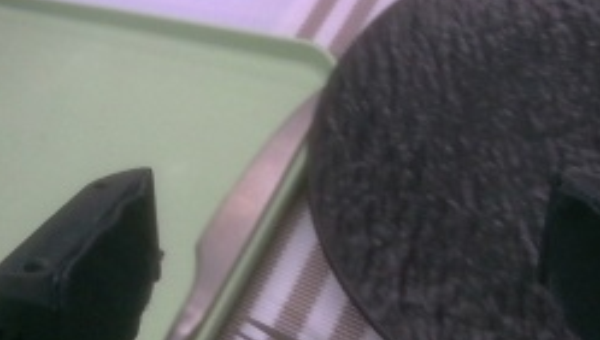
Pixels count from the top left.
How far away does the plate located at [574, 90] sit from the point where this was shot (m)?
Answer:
0.207 meters
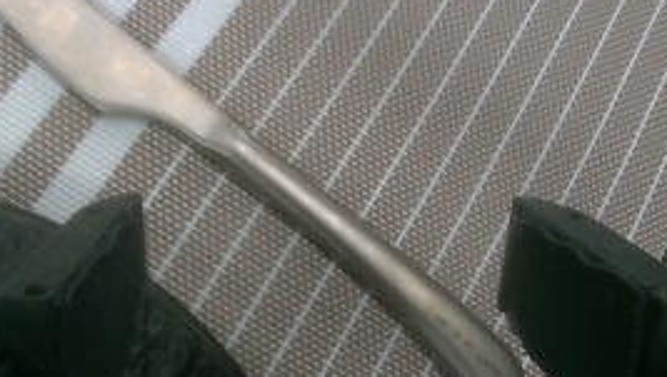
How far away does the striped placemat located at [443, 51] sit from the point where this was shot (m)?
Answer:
0.174 meters
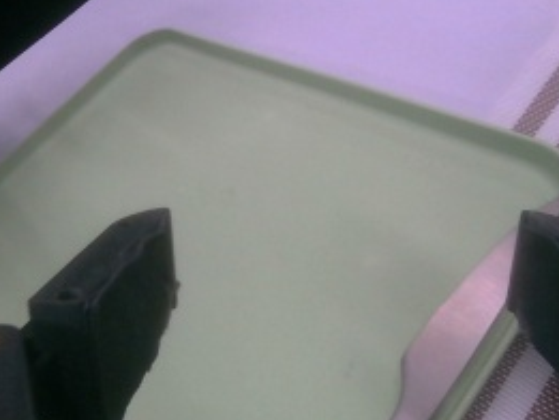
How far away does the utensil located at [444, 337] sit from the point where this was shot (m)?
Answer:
0.176 meters
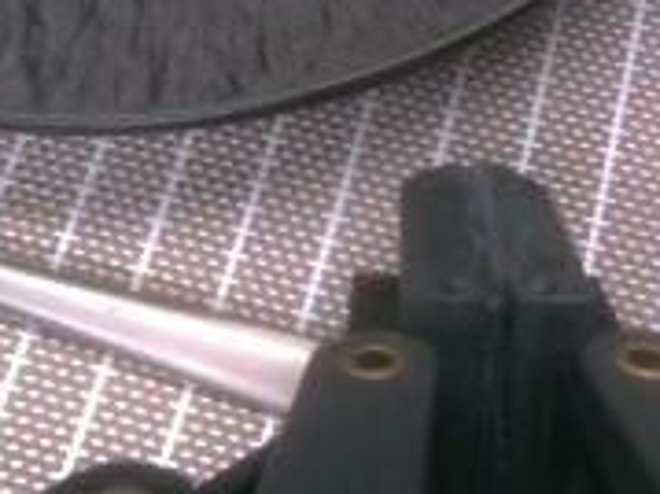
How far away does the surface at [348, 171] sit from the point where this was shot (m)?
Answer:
0.126 meters
